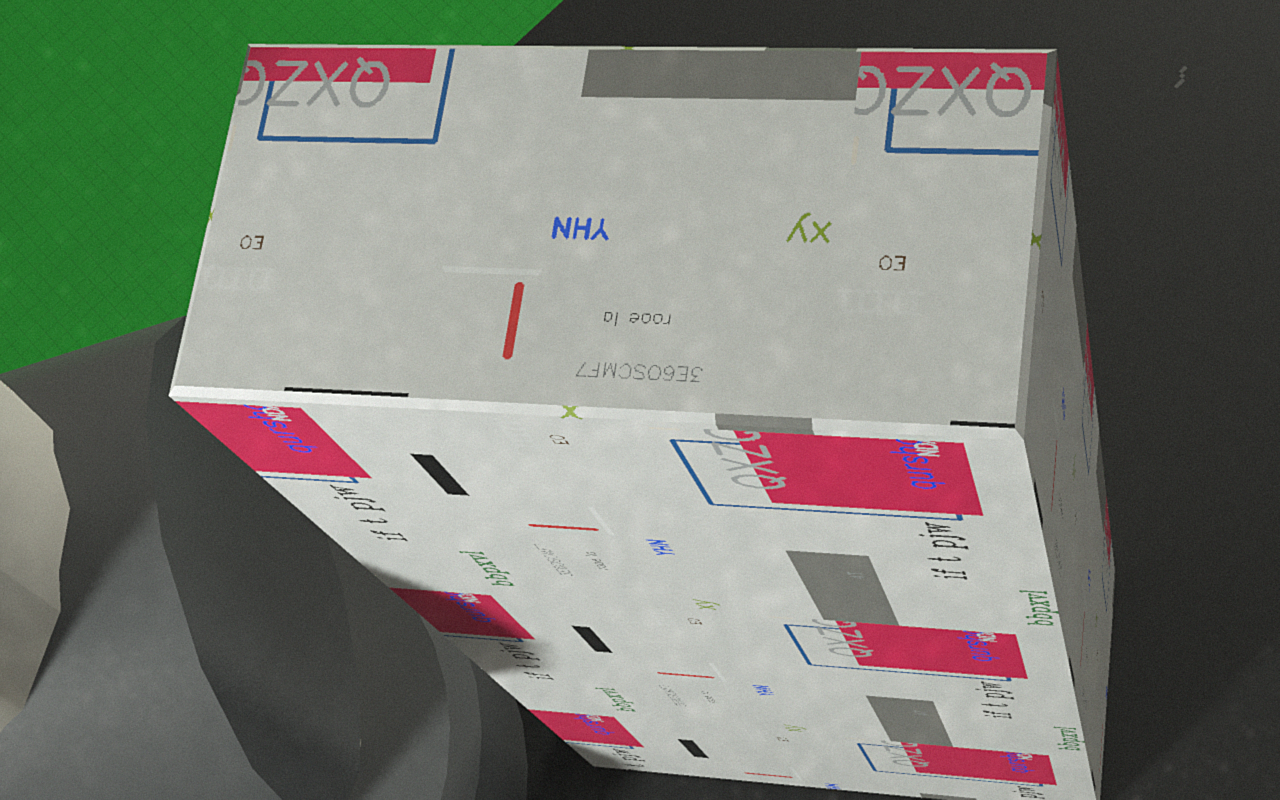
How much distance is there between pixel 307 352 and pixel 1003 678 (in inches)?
4.29

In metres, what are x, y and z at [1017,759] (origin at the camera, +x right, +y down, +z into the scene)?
(0.056, 0.053, 0.327)

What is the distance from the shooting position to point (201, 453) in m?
0.283

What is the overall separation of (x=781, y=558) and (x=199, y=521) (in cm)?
7.6

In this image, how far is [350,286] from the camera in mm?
221

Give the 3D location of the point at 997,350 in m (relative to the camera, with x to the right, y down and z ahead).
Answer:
(0.033, -0.005, 0.203)

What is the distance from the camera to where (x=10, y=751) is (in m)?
0.265

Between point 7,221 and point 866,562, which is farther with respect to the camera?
point 7,221

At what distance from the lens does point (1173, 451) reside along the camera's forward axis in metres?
0.377

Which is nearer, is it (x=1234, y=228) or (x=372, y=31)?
(x=1234, y=228)

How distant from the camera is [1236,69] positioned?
400 mm

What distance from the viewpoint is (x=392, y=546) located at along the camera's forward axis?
0.264 m

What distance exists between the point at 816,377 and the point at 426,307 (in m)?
0.040

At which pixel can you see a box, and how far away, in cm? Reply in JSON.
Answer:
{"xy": [689, 391], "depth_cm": 20.8}

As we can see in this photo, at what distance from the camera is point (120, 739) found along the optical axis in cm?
26.5

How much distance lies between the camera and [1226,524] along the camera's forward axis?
0.370m

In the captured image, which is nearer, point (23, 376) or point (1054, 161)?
point (1054, 161)

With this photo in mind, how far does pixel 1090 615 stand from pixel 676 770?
9.0 cm
